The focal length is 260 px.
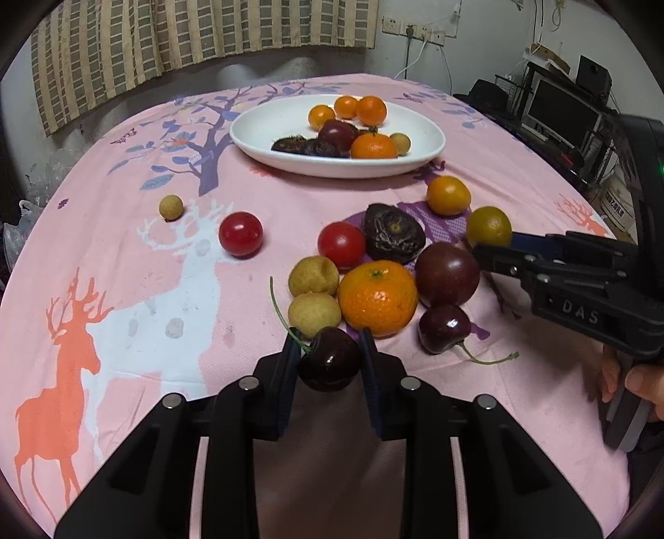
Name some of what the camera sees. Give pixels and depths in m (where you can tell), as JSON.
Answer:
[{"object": "wrinkled dark fruit", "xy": [394, 233], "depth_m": 0.160}, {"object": "mandarin", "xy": [377, 297], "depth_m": 0.121}, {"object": "white plate", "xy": [257, 145]}, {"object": "dark plum", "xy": [447, 274], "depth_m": 0.129}, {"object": "dark cherry", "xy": [330, 361], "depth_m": 0.100}]

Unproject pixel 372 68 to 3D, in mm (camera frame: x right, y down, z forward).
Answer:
(191, -896, 842)

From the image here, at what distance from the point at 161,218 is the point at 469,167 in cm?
35.0

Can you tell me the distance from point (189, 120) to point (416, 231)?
434 mm

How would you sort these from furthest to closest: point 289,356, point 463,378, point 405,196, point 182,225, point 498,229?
point 405,196 → point 182,225 → point 498,229 → point 463,378 → point 289,356

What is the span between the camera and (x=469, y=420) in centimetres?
6.2

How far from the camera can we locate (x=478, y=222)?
15.4 cm

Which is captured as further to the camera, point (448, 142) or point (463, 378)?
point (448, 142)

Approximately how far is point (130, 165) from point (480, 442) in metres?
0.44

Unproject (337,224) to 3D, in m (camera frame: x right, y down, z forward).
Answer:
(0.006, -0.030, 0.156)

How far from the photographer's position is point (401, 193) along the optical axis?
0.22 meters

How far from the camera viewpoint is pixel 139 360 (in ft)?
0.39

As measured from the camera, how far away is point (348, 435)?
0.10 metres

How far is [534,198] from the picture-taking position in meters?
0.24

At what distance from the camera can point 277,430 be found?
0.210ft

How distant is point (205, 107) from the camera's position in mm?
371

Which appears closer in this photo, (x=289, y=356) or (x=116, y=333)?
(x=289, y=356)

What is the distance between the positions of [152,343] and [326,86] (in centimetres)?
57.8
